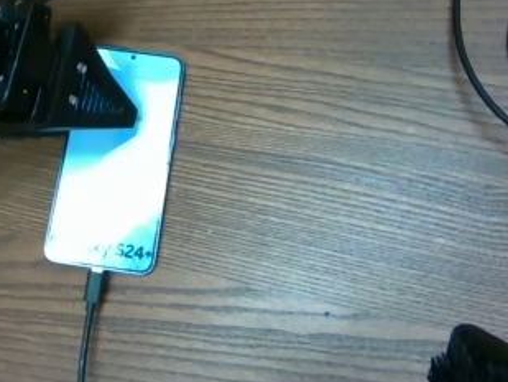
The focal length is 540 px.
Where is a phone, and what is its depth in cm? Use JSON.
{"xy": [110, 196], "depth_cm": 37.2}
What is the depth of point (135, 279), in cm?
36.5
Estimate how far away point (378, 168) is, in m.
0.343
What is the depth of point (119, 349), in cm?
35.4
